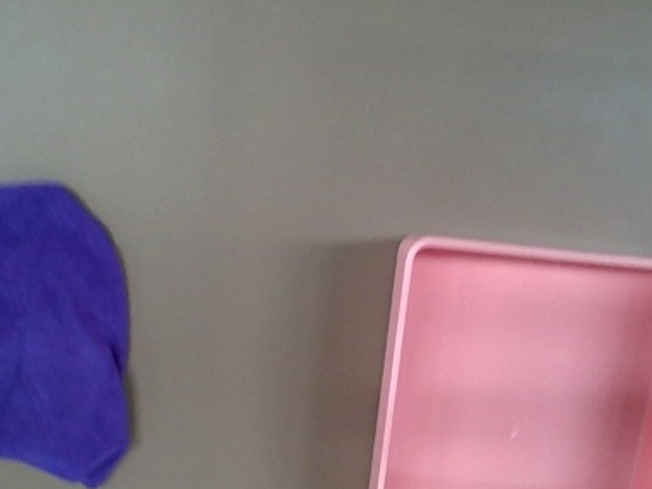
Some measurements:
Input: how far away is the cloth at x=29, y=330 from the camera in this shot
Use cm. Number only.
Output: 50
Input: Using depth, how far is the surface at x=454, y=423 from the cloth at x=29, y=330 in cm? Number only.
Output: 34
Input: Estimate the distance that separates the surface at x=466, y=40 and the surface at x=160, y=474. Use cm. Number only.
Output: 42
